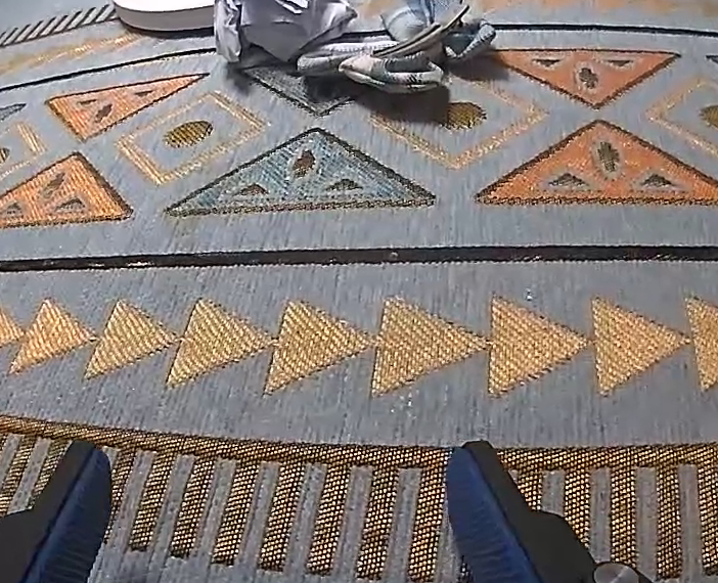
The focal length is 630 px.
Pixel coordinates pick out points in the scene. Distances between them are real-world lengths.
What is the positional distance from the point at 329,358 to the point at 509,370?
4.3cm

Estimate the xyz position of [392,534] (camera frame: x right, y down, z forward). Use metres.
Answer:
(0.008, 0.049, 0.121)

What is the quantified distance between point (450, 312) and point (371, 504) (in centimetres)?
5.2

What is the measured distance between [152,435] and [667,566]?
0.119 m

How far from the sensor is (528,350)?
14.4cm

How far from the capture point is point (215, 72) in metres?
0.248

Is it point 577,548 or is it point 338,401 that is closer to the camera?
point 577,548

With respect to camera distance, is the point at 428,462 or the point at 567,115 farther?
the point at 567,115

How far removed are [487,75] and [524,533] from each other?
0.572 ft

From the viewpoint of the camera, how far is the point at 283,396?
0.145m

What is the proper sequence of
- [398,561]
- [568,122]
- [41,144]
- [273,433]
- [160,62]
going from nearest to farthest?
1. [398,561]
2. [273,433]
3. [568,122]
4. [41,144]
5. [160,62]

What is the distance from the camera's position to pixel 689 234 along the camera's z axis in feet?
0.522

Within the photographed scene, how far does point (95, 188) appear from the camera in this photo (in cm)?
20.8

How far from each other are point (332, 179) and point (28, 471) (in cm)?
12.1

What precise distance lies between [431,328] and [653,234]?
0.069m

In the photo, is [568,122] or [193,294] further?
[568,122]

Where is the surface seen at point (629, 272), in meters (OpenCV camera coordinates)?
(0.071, -0.005, 0.154)

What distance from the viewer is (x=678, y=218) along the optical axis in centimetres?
16.3

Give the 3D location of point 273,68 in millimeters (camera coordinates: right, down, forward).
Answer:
(-33, -90, 241)

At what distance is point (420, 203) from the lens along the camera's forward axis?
18.0 cm

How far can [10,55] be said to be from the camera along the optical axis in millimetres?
309

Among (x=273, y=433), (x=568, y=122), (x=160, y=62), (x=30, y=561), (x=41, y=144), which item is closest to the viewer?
(x=30, y=561)

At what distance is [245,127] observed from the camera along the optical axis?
217 mm
